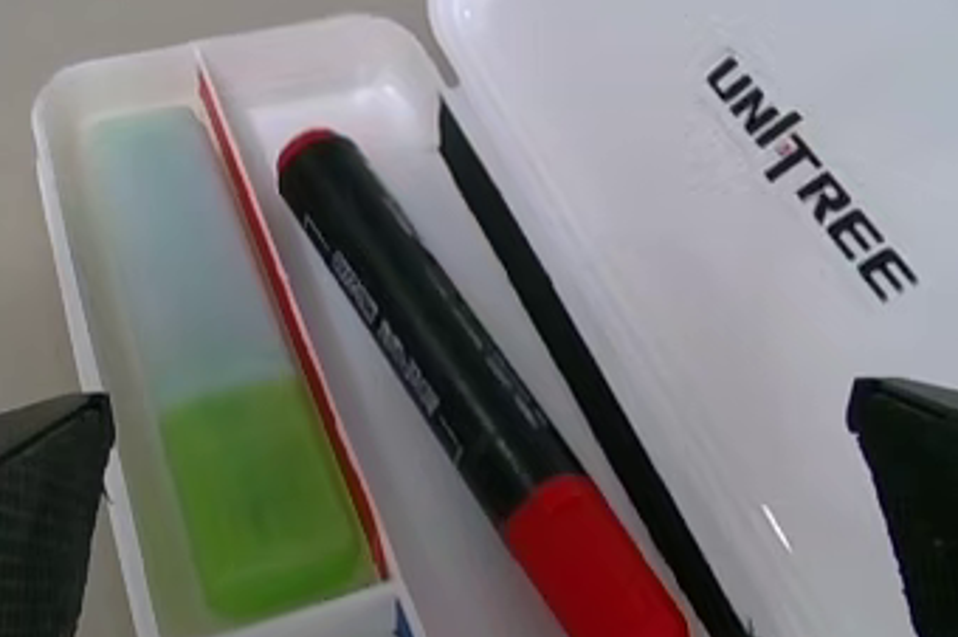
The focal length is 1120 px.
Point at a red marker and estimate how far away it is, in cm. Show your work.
Position in the image: (548, 511)
Edge pixels: (440, 438), (519, 384)
Apparent span = sqrt((519 - 440)^2 + (438 - 384)^2) = 96 px
Physical span: about 1.7 cm
Depth = focal length * physical span / apparent span = 1120 * 1.7 / 96 = 19.8 cm
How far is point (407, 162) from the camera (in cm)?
24.6
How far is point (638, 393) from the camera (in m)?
0.194
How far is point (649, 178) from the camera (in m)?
0.202
